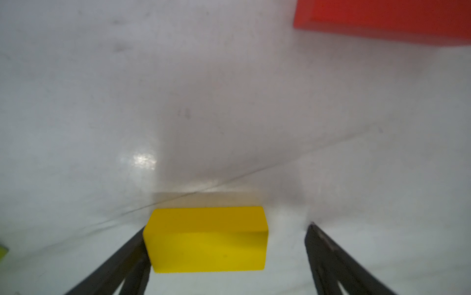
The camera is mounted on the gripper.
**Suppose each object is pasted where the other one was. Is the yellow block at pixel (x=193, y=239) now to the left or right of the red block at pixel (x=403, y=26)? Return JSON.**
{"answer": "right"}

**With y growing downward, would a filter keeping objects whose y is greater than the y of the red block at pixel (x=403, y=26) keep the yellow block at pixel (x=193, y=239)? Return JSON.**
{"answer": "yes"}

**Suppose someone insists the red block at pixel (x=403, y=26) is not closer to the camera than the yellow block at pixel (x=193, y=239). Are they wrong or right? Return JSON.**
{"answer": "wrong"}

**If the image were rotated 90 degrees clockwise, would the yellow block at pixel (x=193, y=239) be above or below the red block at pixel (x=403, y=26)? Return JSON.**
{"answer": "above"}

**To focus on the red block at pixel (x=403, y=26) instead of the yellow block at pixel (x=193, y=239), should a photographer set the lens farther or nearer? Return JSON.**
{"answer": "nearer"}

